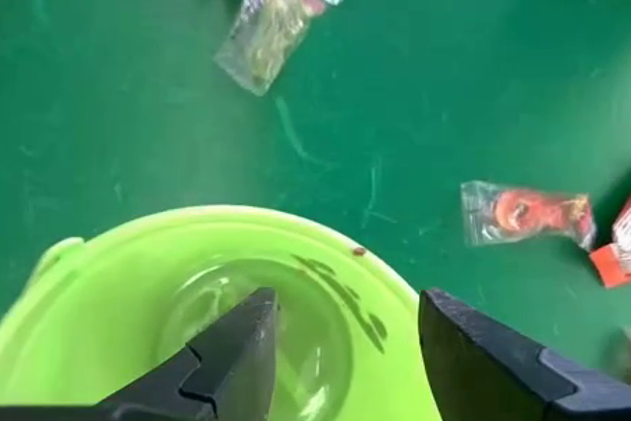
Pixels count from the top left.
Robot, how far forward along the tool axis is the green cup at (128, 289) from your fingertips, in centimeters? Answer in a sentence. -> In the pointing direction, the distance still to close between the jaws and the green cup at (128, 289) is 6.5 centimeters.
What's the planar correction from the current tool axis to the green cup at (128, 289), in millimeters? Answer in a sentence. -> The alignment correction needed for the green cup at (128, 289) in the tool frame is 85 millimeters to the left and 27 millimeters down.
